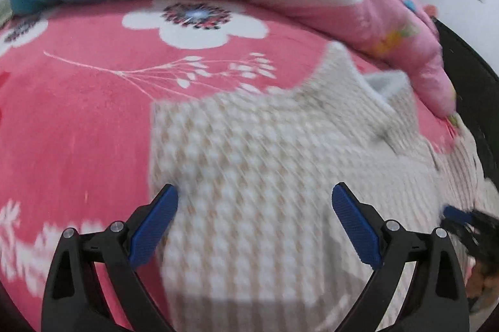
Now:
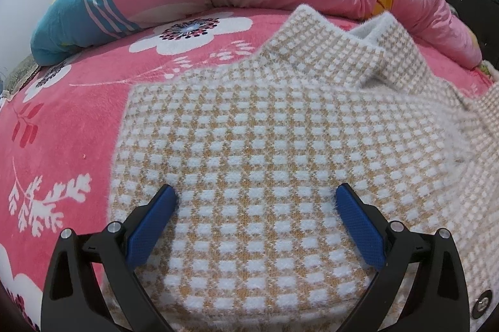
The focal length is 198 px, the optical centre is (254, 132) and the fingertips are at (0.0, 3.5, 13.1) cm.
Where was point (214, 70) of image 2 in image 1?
[245, 97]
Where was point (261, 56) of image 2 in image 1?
[299, 95]
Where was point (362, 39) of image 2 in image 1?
[379, 96]
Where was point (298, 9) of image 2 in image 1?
[333, 46]
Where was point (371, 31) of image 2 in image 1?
[385, 87]
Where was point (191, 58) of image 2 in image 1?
[207, 62]
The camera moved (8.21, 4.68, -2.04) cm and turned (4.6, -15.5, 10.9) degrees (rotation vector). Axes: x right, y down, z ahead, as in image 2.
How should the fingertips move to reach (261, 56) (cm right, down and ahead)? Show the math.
Same point in image 1: (299, 95)
Lens distortion: small
Without the rotation = (299, 95) rotated by (-4.6, 15.5, -10.9) degrees = (352, 95)
Shift in x = 352 − 261 = 91 px
Pixels from centre = 352 − 254 = 98 px
Depth = (focal length × move right − pixels from centre × move ahead) / shift = (198 × 8.21 − 98 × (-2.04)) / 91 = (1625.58 − (-199.92)) / 91 = 1825.5 / 91 = 20.1 cm
Right of the camera ≈ 0.7 cm
Down from the camera ≈ -8.2 cm
From the fingertips = (right, down, depth) − fingertips = (0.7, -8.2, 20.1) − (0.0, 3.5, 13.1) = (0.7, -11.7, 7.0) cm
Is that point where the fingertips would close? no
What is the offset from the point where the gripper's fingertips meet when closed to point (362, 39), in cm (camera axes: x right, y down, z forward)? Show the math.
Same point in image 1: (379, 96)
Lens distortion: noticeable, but triangulation still works here
Without the rotation = (379, 96) rotated by (-4.6, 15.5, -10.9) degrees = (457, 72)
Shift in x = 457 − 362 = 95 px
Pixels from centre = 457 − 254 = 203 px
Depth = (focal length × move right − pixels from centre × move ahead) / shift = (198 × 8.21 − 203 × (-2.04)) / 95 = (1625.58 − (-414.12)) / 95 = 2039.7 / 95 = 21.5 cm
Right of the camera ≈ 14.5 cm
Down from the camera ≈ -12.6 cm
From the fingertips = (right, down, depth) − fingertips = (14.5, -12.6, 21.5) − (0.0, 3.5, 13.1) = (14.5, -16.1, 8.4) cm
Is that point where the fingertips would close? no
